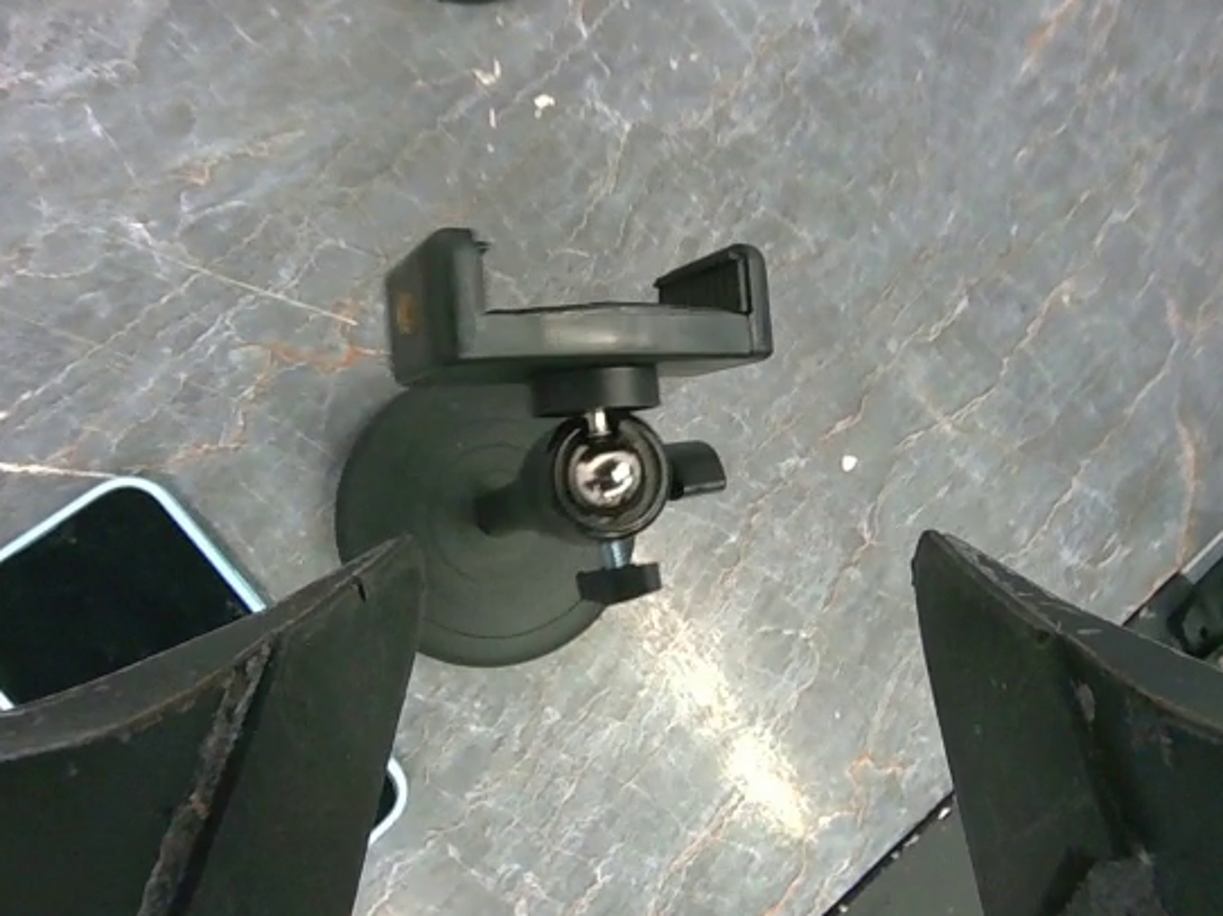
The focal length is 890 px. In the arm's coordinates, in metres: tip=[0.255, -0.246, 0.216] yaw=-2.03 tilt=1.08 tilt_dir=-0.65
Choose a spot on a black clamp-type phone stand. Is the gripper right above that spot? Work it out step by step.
Black clamp-type phone stand: pixel (513, 404)
Going straight down, the gripper lands at: (614, 561)
Gap right in the picture ~ -0.001 m
Gap up in the picture ~ 0.062 m
Picture right, in the arm's axes = (cos(yaw), sin(yaw)) = (cos(-2.03), sin(-2.03)) = (-0.443, -0.896)
Picture up, in the arm's axes = (-sin(yaw), cos(yaw)) = (0.896, -0.443)
Move = gap right * picture right + gap up * picture up = -0.001 * (-0.443, -0.896) + 0.062 * (0.896, -0.443) = (0.056, -0.027) m
New position = tip + move = (0.255, -0.246) + (0.056, -0.027) = (0.311, -0.273) m
Distance to move = sqrt(0.056**2 + (-0.027)**2) = 0.062 m
Lined up (within 0.02 m)? 0.062 >= 0.02, so no
